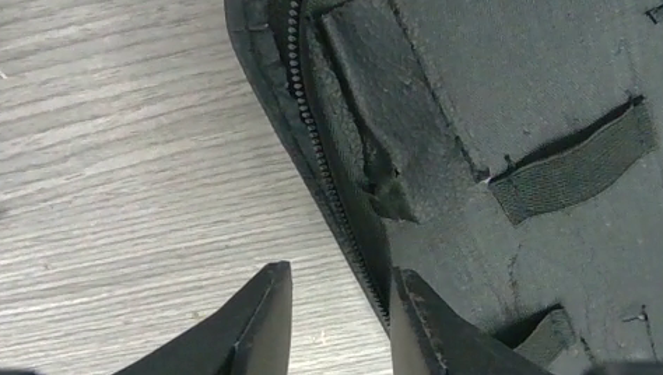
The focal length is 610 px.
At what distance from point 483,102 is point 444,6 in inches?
1.01

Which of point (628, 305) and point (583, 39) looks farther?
point (628, 305)

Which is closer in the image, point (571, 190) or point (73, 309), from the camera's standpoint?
point (571, 190)

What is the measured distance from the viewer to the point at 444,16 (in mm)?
137

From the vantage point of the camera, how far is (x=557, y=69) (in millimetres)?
145

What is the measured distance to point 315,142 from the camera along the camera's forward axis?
0.466 feet

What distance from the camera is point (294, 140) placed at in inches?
5.74

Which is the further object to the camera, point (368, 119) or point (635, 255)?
point (635, 255)

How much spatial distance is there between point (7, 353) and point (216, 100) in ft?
0.366

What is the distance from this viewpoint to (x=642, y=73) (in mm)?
146

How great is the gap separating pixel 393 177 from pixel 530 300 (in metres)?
0.063

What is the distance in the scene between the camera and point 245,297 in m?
0.116

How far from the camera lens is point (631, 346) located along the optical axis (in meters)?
0.183

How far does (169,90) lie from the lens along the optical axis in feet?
0.503

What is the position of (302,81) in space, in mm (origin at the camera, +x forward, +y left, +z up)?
(135, 6, 23)

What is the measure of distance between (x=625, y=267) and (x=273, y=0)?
0.123 meters

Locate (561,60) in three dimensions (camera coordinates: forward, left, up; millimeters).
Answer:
(144, -55, 30)

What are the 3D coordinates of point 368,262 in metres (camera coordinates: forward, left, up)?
(0.160, -0.010, -0.020)

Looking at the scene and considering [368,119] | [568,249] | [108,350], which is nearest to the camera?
[368,119]

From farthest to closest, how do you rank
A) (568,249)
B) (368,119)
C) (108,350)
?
(108,350)
(568,249)
(368,119)

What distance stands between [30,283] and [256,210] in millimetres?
73

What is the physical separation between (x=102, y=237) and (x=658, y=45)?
0.154 metres

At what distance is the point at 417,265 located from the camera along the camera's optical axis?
164mm
